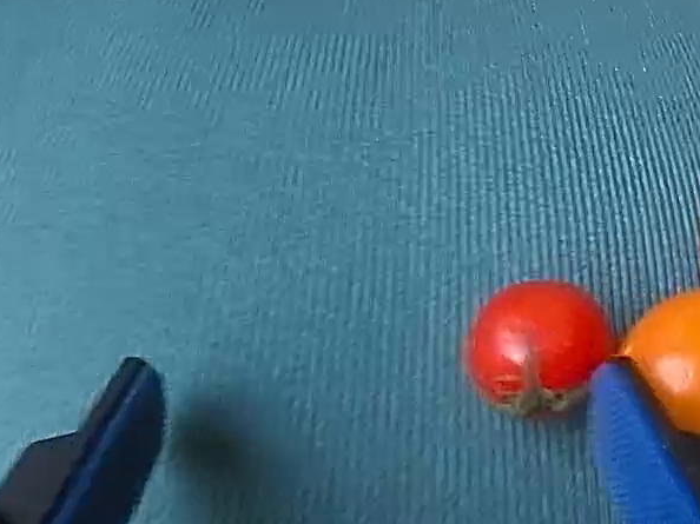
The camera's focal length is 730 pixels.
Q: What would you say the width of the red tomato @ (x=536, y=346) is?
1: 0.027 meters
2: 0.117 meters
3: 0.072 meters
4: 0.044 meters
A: 1
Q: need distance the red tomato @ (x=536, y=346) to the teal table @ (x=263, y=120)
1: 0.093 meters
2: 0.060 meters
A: 1
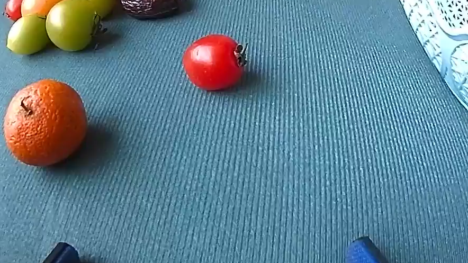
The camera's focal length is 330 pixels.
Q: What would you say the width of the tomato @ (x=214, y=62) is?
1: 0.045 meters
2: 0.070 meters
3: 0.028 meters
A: 3
